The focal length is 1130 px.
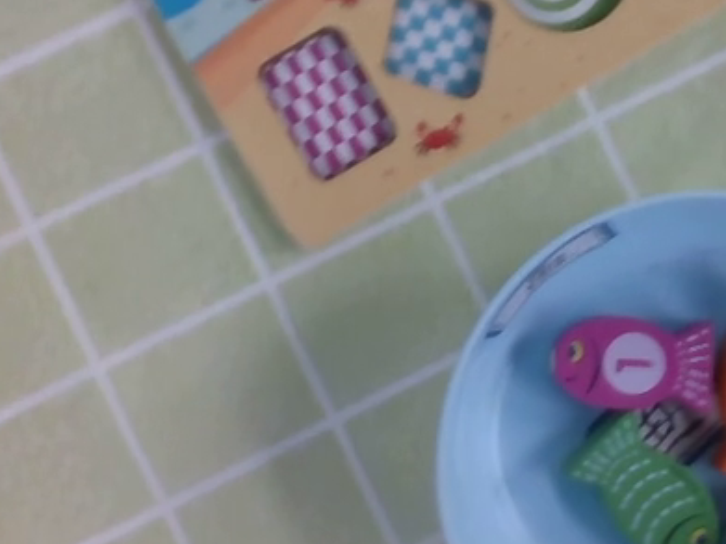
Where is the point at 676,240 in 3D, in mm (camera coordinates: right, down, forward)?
(76, -8, 271)

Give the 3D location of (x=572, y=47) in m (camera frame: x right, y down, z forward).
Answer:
(0.054, -0.058, 0.288)

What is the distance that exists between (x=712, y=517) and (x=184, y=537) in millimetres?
132

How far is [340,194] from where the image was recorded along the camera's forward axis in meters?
0.290

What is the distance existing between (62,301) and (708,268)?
6.50 inches

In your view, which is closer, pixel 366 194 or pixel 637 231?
pixel 637 231

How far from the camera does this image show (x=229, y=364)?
29.5cm

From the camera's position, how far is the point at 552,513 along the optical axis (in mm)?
288

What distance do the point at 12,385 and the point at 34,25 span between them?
3.64 inches

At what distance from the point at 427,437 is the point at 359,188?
6.7 centimetres

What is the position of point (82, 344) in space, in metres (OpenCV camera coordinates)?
(-0.071, 0.018, 0.296)

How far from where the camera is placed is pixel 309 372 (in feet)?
0.964

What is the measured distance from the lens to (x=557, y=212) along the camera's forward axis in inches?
11.48

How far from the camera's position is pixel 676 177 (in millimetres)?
290

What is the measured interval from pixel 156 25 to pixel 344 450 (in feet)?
0.394

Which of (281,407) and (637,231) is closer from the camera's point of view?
(637,231)

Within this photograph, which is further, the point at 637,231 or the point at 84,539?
the point at 84,539

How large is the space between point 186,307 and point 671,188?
129 millimetres

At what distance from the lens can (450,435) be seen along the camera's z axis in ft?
0.826

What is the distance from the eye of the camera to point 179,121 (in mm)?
296

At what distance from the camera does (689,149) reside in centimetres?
29.0
